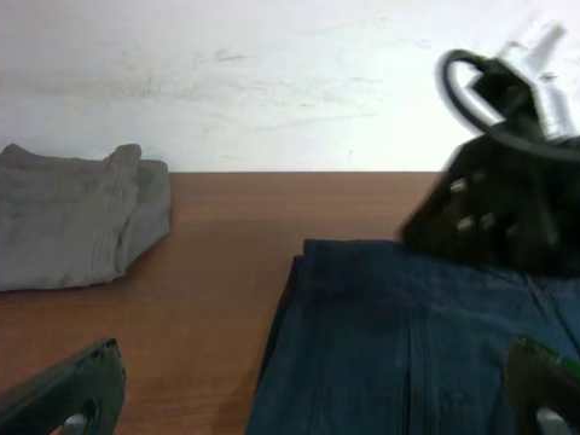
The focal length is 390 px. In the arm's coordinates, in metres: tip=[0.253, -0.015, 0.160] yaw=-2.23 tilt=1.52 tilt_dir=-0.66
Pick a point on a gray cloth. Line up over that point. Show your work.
Gray cloth: at (38, 224)
Going straight down, the gripper lands: below the picture
Offset right in the picture ≈ -0.290 m
Offset up in the picture ≈ 0.293 m
Picture right, in the arm's axes = (cos(yaw), sin(yaw)) = (cos(-2.23), sin(-2.23)) = (-0.612, -0.790)
Picture up, in the arm's axes = (-sin(yaw), cos(yaw)) = (0.790, -0.612)
Move = offset right × picture right + offset up × picture up = -0.290 × (-0.612, -0.790) + 0.293 × (0.790, -0.612) = (0.409, 0.050) m
Goal = tip + move = (0.253, -0.015) + (0.409, 0.050) = (0.662, 0.035) m
Distance to move = √(0.409² + 0.050²) = 0.412 m
Already lined up (within 0.02 m)? 0.412 ≥ 0.02, so no
